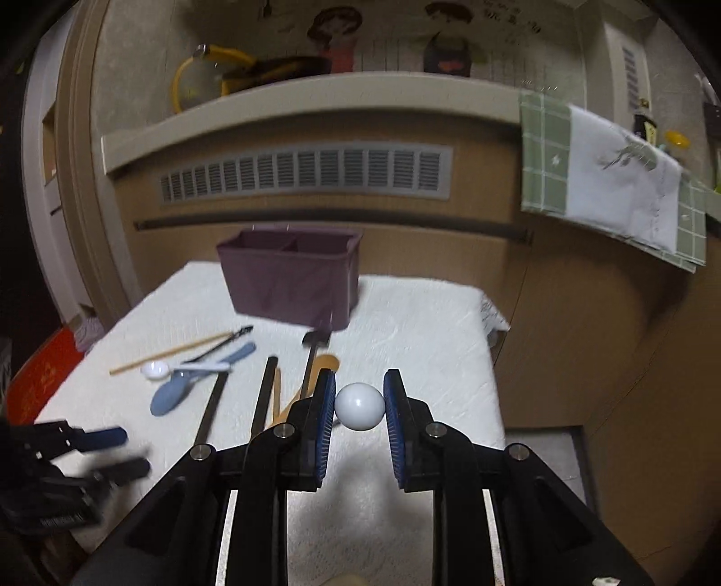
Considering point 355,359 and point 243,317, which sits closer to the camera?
point 355,359

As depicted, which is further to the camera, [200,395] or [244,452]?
[200,395]

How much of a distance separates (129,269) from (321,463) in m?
0.831

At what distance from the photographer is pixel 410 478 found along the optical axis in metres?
0.066

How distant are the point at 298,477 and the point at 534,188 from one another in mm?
402

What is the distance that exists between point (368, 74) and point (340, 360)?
1.256ft

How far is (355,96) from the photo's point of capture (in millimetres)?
303

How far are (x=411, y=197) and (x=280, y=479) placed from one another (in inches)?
15.98

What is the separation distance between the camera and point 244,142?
0.385 m

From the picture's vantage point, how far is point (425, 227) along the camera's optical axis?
421 mm

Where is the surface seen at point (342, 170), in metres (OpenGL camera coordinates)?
(-0.025, 0.208, -0.390)

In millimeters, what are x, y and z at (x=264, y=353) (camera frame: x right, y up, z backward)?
(-115, -58, -322)

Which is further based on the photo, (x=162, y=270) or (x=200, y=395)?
(x=162, y=270)

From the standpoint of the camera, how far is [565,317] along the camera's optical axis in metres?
0.434

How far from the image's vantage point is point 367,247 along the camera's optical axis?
17.87 inches

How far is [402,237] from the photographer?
432 millimetres

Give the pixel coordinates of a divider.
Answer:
(288, 245)

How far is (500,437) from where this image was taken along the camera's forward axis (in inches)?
8.51
